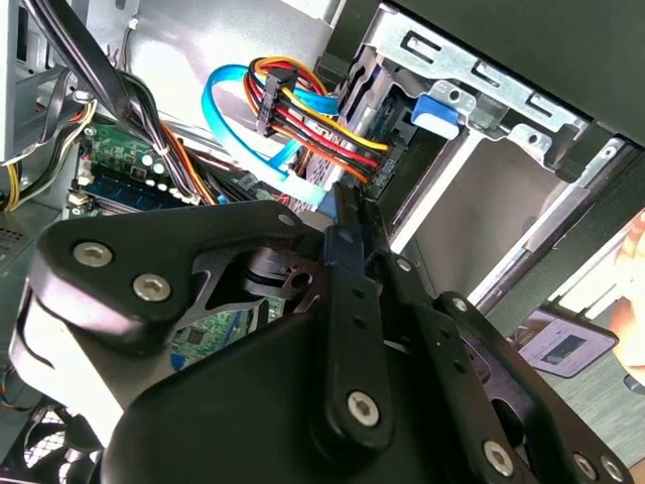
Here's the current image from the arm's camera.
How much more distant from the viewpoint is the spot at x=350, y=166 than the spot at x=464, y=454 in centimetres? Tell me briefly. It's 9 centimeters farther away.
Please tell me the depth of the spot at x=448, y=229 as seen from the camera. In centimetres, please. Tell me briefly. About 26 centimeters from the camera.
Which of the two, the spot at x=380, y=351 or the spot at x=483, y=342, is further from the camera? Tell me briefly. I'd go with the spot at x=483, y=342.
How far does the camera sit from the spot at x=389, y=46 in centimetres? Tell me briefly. I'd say 12 centimeters.
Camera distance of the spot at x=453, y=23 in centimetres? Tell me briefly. It's about 11 centimeters away.
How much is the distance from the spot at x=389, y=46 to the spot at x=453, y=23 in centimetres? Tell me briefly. About 2 centimeters, straight-line.
